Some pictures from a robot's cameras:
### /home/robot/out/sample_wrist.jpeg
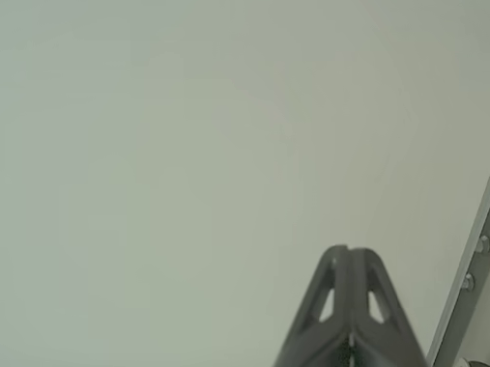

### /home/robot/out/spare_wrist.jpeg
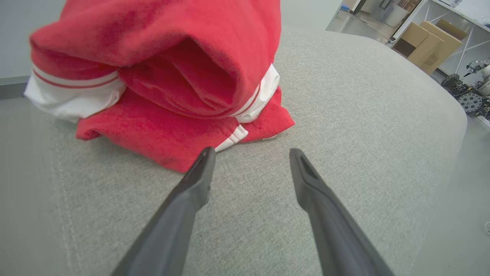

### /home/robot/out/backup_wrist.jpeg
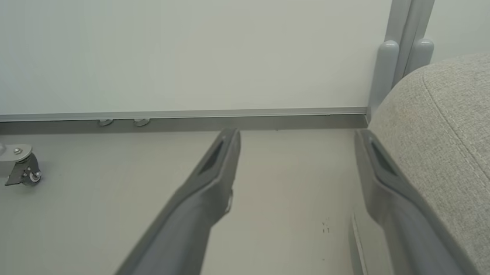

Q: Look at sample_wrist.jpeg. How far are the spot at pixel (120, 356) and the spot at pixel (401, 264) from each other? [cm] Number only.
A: 54.0
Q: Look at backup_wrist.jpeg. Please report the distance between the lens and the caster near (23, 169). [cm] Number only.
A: 63.6
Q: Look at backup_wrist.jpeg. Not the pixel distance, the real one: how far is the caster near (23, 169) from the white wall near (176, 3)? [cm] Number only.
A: 45.9
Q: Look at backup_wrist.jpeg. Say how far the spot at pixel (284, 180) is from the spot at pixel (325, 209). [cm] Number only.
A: 10.3
